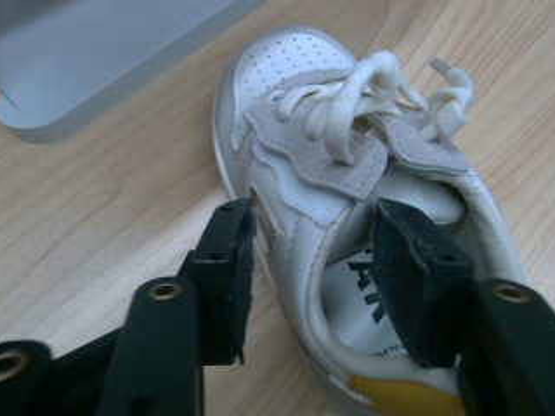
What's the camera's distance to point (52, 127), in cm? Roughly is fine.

17 centimetres

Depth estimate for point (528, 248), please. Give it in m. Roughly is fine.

0.16 metres

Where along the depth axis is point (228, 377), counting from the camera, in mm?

139 millimetres

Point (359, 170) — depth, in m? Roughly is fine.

0.10 metres

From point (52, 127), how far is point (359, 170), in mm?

148 millimetres

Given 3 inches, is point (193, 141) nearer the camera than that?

No

